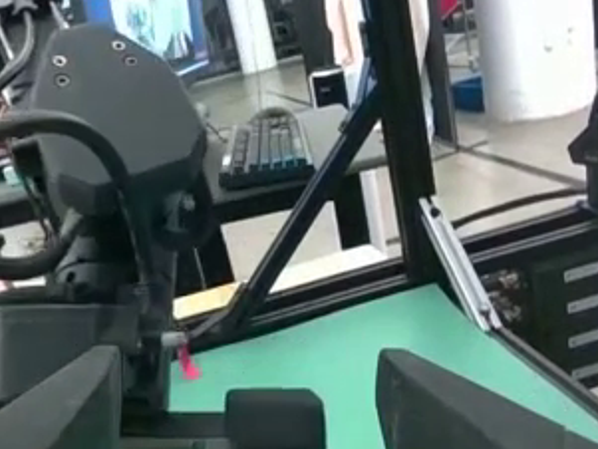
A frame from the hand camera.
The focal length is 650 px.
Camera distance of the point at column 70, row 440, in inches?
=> The point at column 70, row 440 sits about 2.8 in away.
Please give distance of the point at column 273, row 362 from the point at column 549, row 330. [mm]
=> Somewhere around 342 mm.
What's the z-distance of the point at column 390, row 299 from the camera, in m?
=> It's roughly 0.732 m from the lens.
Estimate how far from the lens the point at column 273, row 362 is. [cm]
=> The depth is 64.4 cm.
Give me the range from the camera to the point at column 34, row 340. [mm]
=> Roughly 206 mm.
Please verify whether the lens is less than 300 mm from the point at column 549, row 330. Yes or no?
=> no
